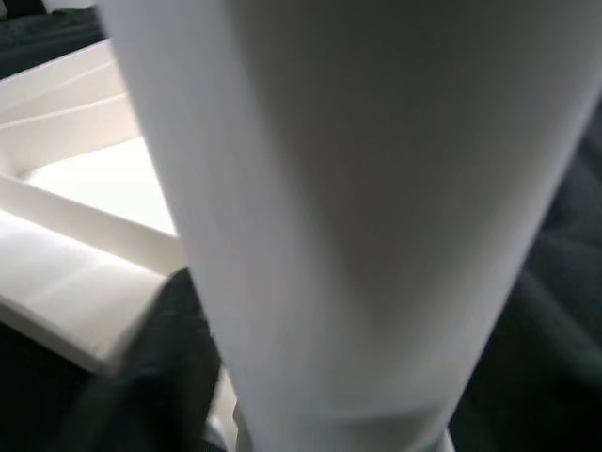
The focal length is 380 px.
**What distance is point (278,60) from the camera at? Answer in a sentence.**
In this image, the depth of point (278,60) is roughly 1.3 inches.

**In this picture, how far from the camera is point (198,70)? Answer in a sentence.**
Point (198,70) lies at roughly 1.7 inches from the camera.

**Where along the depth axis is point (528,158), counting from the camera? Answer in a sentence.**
The estimated depth of point (528,158) from the camera is 1.9 inches.

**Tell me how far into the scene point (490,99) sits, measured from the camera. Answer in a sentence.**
Point (490,99) has a depth from the camera of 1.6 inches.

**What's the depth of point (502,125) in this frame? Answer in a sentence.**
The scene depth at point (502,125) is 1.7 inches.

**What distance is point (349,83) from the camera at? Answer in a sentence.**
Measured from the camera, point (349,83) is 1.4 inches away.

